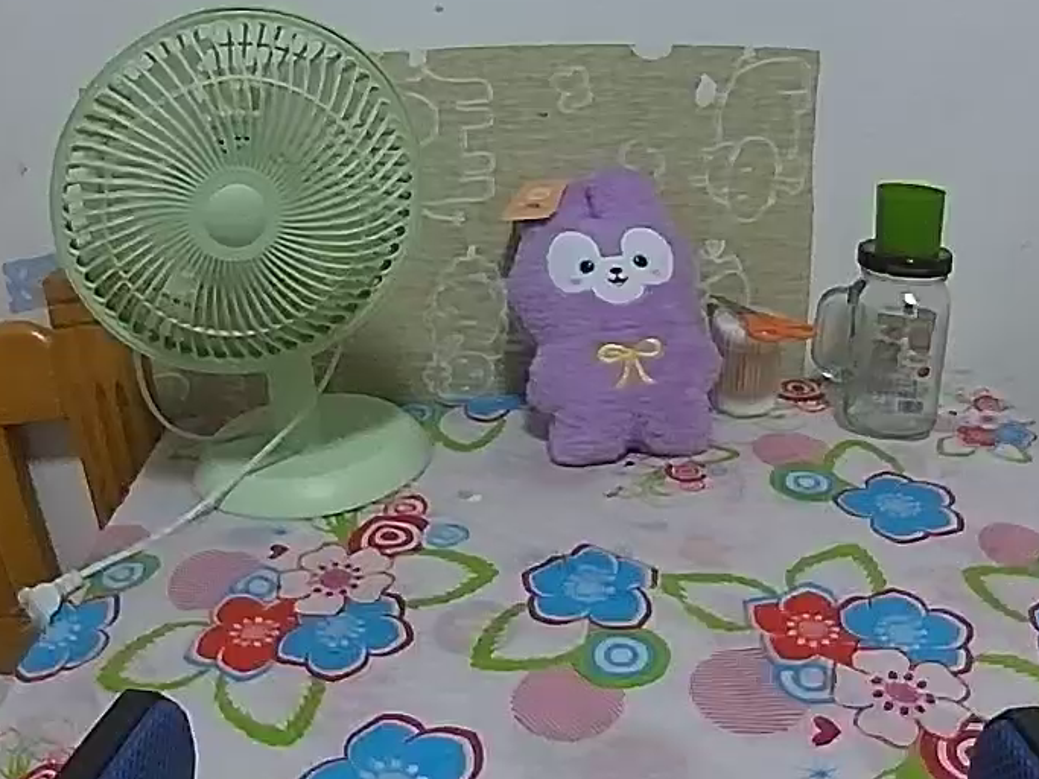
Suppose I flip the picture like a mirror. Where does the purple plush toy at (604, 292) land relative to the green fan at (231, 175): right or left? left
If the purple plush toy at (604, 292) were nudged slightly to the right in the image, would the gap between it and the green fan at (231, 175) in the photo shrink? no
